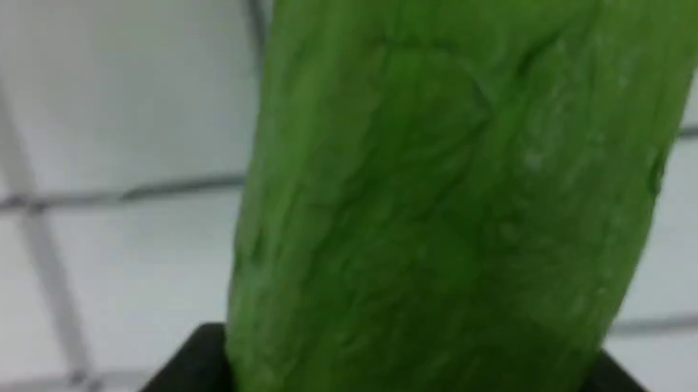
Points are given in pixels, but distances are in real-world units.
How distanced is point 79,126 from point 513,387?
0.081 meters

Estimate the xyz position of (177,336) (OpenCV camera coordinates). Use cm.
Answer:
(-3.0, 2.5, 15.1)

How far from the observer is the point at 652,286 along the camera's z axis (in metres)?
0.151

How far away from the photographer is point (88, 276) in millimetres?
145

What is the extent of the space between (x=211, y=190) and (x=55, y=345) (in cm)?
4.0

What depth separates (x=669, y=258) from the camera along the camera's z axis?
14.8 cm

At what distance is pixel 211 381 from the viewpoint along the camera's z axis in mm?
98

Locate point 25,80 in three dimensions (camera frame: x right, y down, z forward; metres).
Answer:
(-0.049, -0.017, 0.131)

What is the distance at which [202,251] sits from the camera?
0.144m

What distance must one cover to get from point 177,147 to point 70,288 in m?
0.032

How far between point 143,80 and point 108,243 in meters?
0.029

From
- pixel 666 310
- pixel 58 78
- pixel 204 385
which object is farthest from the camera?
pixel 666 310

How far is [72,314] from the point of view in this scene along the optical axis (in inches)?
5.82

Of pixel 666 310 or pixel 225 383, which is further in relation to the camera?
pixel 666 310

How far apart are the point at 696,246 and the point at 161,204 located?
0.299ft

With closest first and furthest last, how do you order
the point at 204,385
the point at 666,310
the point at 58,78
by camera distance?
the point at 204,385, the point at 58,78, the point at 666,310

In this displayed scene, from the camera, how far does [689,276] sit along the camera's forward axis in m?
0.150

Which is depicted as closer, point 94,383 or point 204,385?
point 204,385

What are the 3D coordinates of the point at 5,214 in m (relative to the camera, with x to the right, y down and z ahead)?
(-0.055, 0.003, 0.140)

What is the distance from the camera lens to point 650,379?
0.159m

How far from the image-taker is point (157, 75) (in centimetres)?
13.1

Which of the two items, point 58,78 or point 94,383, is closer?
point 58,78
